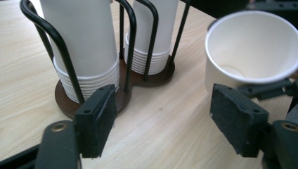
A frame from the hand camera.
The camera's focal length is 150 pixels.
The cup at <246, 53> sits 16.8cm from the camera.
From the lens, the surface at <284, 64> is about 13.3cm away.
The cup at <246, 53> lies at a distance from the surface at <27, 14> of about 20.7cm.
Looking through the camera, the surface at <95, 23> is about 13.5cm away.
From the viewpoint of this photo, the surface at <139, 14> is 19.5cm away.
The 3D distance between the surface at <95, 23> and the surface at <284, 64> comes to 17.1cm.
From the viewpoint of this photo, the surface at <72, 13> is 12.1cm away.
